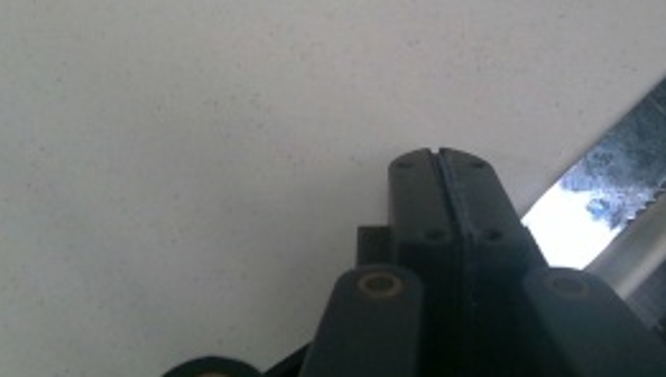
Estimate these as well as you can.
Question: please estimate depth for the knife at <664, 143>
Use m. A rough figure will do.
Answer: 0.10

Question: Tell me the distance from the camera to the spot at <57, 11>. Use m. A rough figure will do.
Answer: 0.14

Question: What's the distance to the spot at <49, 212> from the camera position? Use m. A rough figure will do.
Answer: 0.13

Question: What's the as-the-crow-flies distance from the spot at <320, 141> to the knife at <664, 143>? Use m. A rough figure will do.
Answer: 0.07

Question: Is the spot at <320, 141> or the spot at <465, 245> the nearer one?
Answer: spot at <465, 245>

Question: For this image, determine the depth of the spot at <460, 36>. Use m. A rough figure will do.
Answer: 0.12

Question: Estimate the camera's range to the spot at <34, 230>. Use m. A rough figure will do.
Answer: 0.13

Question: For the log: distance between the spot at <49, 212> and the spot at <57, 11>? Use m. A rough figure will do.
Answer: 0.05

